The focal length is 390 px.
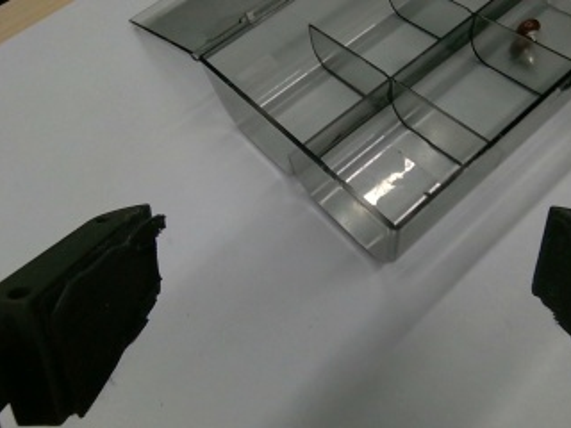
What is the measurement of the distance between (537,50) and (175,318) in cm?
22.6

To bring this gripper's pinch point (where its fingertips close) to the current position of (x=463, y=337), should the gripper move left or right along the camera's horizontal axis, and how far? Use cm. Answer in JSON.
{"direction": "right", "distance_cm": 4.7}

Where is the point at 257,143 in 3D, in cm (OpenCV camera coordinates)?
(-1.3, -3.5, 19.6)

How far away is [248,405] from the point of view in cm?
14.6

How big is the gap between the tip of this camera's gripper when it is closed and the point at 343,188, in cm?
2.5

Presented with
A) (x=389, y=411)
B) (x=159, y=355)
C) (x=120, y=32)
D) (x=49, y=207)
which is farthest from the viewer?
(x=120, y=32)

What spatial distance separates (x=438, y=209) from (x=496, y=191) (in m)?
0.044

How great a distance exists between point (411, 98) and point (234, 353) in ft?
0.435

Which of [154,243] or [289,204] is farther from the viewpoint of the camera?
[289,204]

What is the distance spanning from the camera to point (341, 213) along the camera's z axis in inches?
6.71

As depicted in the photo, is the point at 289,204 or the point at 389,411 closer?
the point at 389,411

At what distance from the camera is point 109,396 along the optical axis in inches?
6.26

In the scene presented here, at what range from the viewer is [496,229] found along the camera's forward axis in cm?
15.7

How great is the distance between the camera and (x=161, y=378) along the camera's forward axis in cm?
15.8

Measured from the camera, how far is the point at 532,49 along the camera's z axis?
7.45 inches

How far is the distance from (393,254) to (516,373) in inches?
2.38

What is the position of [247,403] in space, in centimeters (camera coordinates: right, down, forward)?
(-1.4, 7.2, 14.7)

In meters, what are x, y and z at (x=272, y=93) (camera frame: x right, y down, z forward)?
(-0.007, -0.067, 0.215)

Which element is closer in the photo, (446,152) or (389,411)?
(389,411)

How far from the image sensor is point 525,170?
0.166m

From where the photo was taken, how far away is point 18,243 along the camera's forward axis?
20.5cm

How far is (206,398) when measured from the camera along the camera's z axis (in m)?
0.151

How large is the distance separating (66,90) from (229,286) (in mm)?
180

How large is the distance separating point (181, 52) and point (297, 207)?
14.1 centimetres

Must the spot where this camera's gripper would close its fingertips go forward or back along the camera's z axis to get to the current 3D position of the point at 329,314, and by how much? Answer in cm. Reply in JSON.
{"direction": "forward", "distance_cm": 4.4}

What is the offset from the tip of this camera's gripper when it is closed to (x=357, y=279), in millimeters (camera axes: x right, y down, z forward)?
(11, 21, 49)

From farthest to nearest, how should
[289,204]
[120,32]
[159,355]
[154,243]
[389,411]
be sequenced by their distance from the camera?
[120,32]
[289,204]
[159,355]
[389,411]
[154,243]
